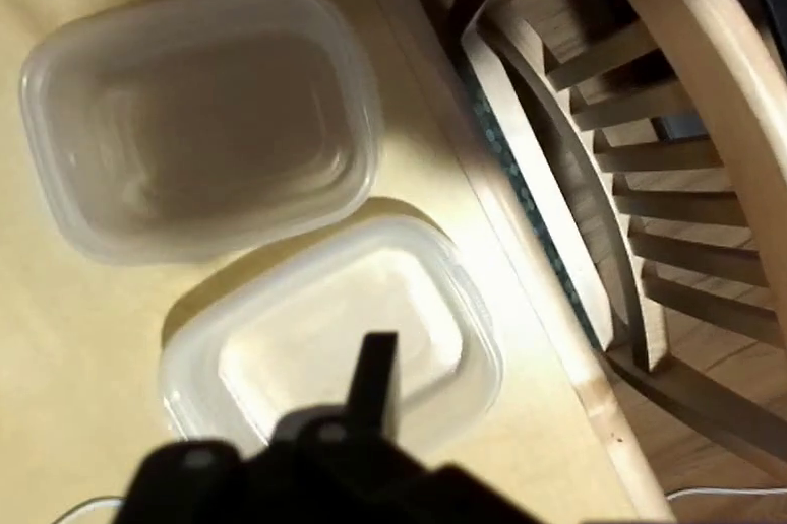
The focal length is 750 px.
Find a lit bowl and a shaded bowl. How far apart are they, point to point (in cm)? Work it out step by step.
Lit bowl: pixel (304, 336), depth ~ 55.1 cm
Shaded bowl: pixel (204, 128), depth ~ 51.7 cm
Offset across the image ~ 16.0 cm
Depth offset = 55.1 - 51.7 = 3.4 cm
Straight-line distance = sqrt(offset across the image**2 + depth offset**2) = sqrt(16.0**2 + 3.4**2) = 16.4 cm
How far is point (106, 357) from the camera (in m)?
0.549
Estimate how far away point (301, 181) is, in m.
0.525
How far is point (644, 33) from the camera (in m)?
0.495
